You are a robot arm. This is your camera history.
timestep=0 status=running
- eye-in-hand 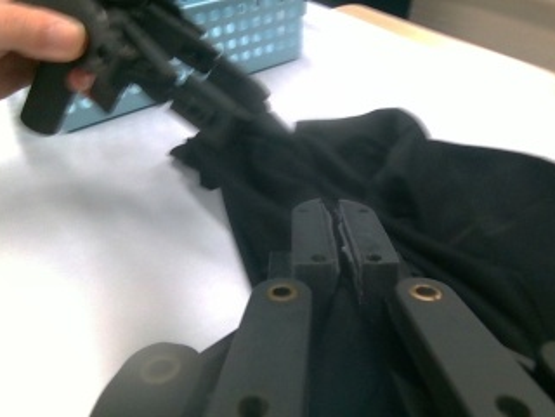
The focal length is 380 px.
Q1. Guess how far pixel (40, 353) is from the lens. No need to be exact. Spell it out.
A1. Twenty centimetres.

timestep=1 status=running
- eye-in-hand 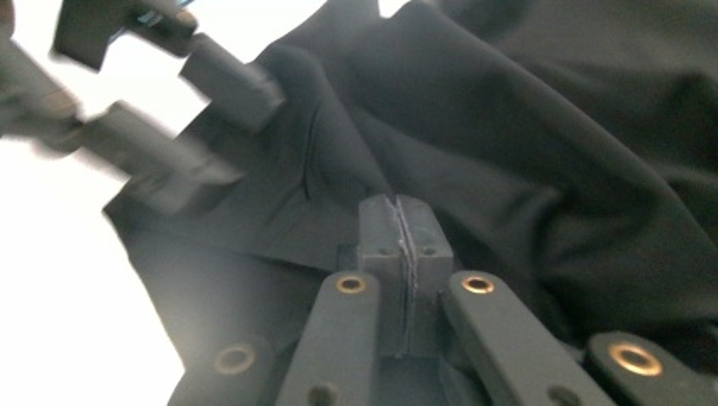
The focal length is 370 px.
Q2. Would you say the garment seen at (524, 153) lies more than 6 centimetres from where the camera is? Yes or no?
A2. Yes.

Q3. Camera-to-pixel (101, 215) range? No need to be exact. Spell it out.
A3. Seventeen centimetres.

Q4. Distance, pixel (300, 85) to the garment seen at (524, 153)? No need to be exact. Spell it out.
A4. Ten centimetres.

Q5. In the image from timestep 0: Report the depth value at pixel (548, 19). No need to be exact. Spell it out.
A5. One hundred eighteen centimetres.

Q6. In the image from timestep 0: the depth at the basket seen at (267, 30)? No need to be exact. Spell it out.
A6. Forty centimetres.

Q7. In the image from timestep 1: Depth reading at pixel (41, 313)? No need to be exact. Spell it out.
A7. Fourteen centimetres.

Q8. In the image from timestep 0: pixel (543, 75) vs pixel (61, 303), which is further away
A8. Pixel (543, 75).

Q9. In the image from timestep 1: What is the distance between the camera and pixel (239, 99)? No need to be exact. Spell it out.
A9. Fifteen centimetres.

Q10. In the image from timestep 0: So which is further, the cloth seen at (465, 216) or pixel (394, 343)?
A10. The cloth seen at (465, 216).

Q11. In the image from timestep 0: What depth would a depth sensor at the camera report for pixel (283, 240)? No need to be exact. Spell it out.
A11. Twenty-three centimetres.

